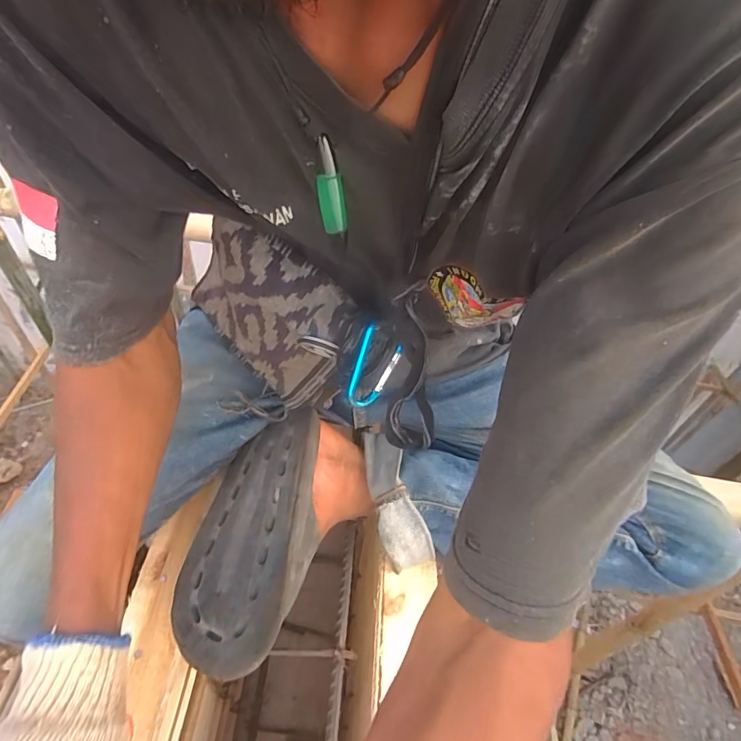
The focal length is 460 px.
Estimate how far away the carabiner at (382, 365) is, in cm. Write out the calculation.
Edge pixels: (386, 329), (352, 407)
Physical size ~ 6.9 cm
Size in pixels = sqrt((386 - 352)**2 + (407 - 329)**2) = 85 px
Distance = focal length * physical size / size in pixels = 460 * 6.9 / 85 = 37.3 cm
